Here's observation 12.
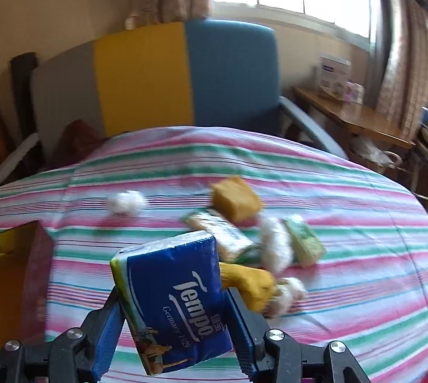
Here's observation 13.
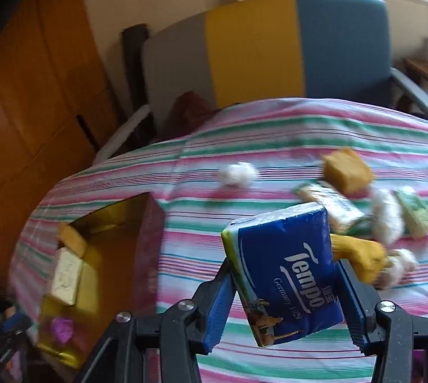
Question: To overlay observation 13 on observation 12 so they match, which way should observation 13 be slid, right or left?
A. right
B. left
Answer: B.

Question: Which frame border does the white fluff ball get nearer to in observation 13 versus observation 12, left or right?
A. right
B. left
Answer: A.

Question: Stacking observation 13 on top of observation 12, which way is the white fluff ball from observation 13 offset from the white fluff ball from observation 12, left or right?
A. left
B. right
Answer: B.

